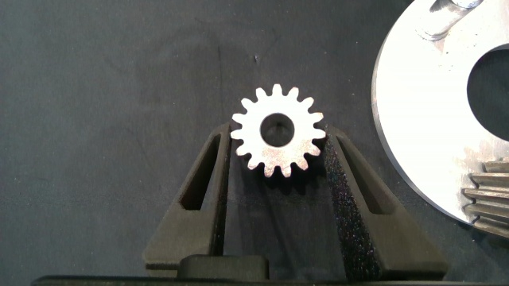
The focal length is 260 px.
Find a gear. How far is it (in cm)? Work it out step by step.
Location: (278, 107)
Endpoints: (234, 130), (322, 130)
Size in pixels = 322 - 234 = 88 px
True size ≈ 4.0 cm
Depth = focal length · true size / size in pixels = 260 · 4.0 / 88 = 11.8 cm
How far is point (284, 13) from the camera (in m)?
0.14
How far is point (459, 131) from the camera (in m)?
0.13
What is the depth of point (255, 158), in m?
0.11
